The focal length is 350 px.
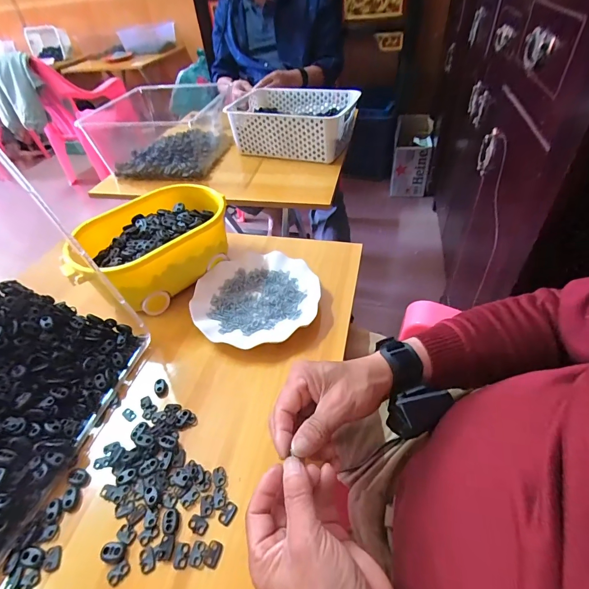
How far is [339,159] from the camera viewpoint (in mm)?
829

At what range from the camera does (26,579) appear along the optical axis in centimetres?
30.8

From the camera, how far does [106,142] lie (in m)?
1.545

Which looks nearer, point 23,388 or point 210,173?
point 23,388

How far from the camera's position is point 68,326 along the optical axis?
0.437 m

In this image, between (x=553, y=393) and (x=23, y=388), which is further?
(x=23, y=388)

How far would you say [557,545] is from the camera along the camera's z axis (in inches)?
7.96

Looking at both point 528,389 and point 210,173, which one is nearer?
point 528,389

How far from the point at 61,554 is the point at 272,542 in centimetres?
20.6

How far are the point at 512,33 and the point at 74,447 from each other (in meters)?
1.035

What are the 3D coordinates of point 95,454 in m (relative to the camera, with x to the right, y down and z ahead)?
(-0.220, 0.176, 0.384)

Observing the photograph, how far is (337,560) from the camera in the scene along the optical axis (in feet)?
0.786

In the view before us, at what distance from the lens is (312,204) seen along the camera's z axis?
0.727 metres

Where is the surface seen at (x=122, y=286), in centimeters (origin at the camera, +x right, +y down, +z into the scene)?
(-23.4, -1.2, 46.3)

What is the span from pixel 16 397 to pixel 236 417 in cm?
24.3

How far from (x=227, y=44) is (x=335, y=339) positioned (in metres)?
1.208

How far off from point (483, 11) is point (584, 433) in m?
1.182

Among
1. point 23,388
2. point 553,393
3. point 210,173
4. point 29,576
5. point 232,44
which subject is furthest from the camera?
point 232,44

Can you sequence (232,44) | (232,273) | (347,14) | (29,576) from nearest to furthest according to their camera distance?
(29,576), (232,273), (232,44), (347,14)

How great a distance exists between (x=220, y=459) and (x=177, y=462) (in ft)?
0.146

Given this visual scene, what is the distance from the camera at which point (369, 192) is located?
1.592 m

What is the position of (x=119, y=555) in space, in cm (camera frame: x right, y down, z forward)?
(-15.6, 23.2, 31.4)

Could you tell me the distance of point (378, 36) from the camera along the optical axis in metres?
1.466
